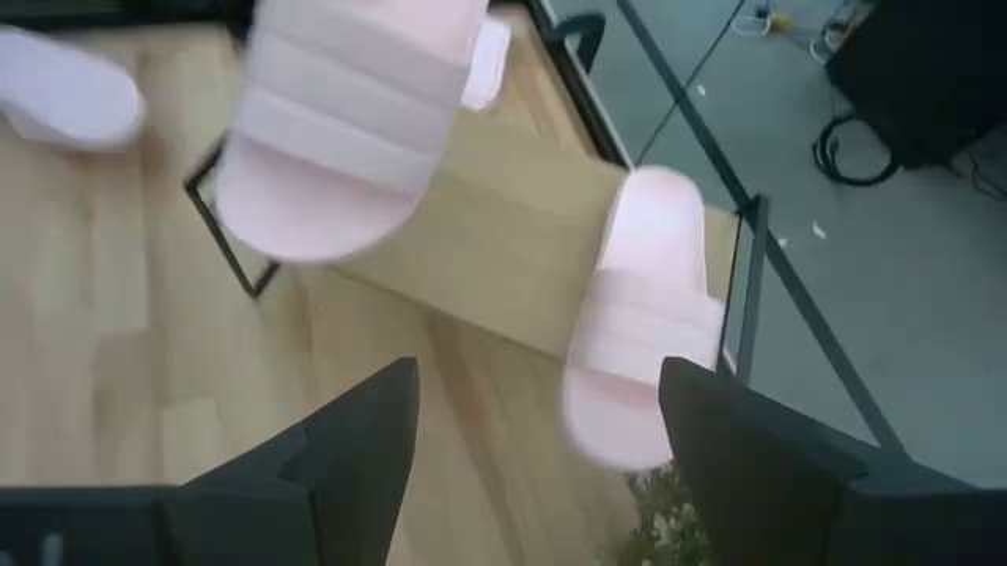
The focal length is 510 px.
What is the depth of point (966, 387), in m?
1.585
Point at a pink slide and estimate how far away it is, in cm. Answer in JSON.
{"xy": [652, 319], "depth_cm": 32.6}
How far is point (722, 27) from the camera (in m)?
2.256
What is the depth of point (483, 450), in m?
0.468
